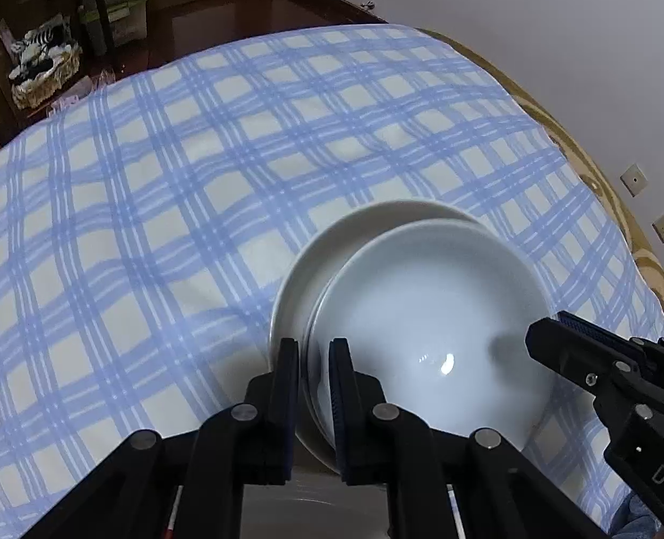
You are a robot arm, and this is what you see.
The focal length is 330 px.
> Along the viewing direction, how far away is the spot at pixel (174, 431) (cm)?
14.9 cm
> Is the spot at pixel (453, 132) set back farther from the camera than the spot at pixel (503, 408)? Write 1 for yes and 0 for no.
1
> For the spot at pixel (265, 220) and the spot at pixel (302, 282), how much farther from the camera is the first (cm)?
6.2 cm
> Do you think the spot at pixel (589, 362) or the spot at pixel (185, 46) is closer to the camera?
the spot at pixel (589, 362)
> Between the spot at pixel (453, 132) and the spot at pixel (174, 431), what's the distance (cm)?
32.5 cm
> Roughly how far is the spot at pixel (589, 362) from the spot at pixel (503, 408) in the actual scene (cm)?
5.6 cm
